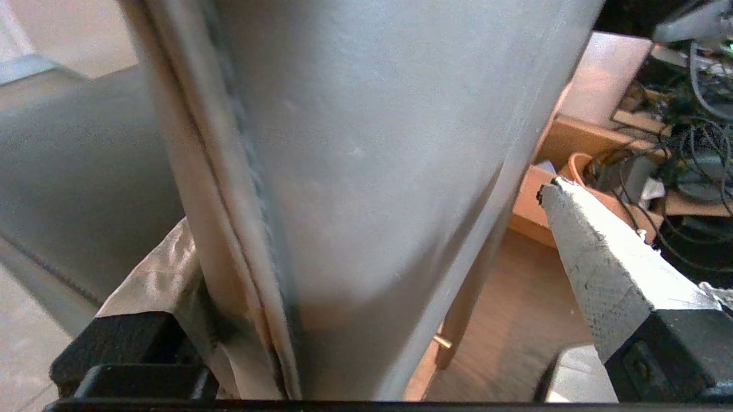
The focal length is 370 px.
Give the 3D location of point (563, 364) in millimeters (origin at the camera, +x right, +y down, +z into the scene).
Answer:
(282, 223, 535)

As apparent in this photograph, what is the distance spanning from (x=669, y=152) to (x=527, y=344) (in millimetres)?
551

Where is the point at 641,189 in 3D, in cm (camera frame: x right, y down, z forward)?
(61.6, -4.8, 83.3)

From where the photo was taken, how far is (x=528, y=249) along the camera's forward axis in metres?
1.082

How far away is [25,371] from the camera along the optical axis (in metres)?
0.743

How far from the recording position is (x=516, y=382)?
79.5 centimetres

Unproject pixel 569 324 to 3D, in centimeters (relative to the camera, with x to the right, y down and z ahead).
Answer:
(49.4, 27.8, 90.9)

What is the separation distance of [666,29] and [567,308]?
742 mm

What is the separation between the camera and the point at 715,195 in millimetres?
765

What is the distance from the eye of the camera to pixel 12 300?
850 millimetres

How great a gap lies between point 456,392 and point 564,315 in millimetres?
367

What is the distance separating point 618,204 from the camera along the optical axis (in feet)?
2.603

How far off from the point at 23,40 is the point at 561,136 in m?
1.833

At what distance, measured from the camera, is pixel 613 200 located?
2.622 feet

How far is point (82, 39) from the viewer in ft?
3.753

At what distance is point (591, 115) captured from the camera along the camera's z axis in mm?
983
